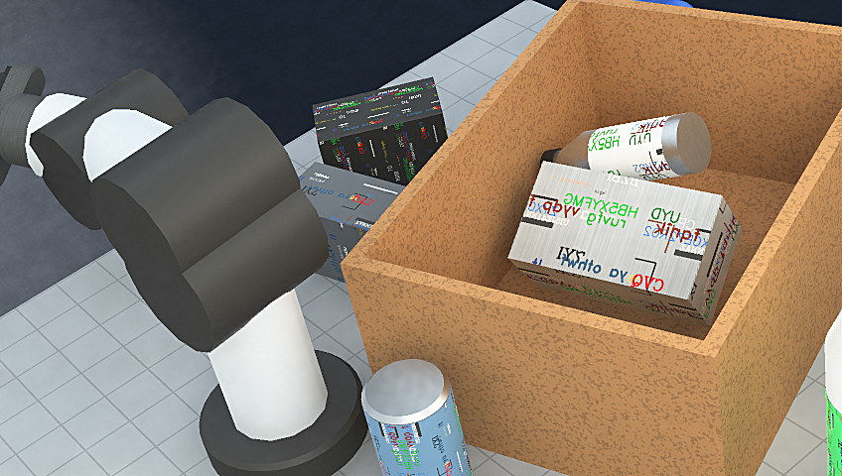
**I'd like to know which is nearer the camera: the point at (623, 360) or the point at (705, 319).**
point at (623, 360)

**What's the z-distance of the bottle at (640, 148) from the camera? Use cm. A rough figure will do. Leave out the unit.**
124

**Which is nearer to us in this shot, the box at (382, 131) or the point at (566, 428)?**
point at (566, 428)

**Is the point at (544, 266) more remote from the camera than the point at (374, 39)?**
no

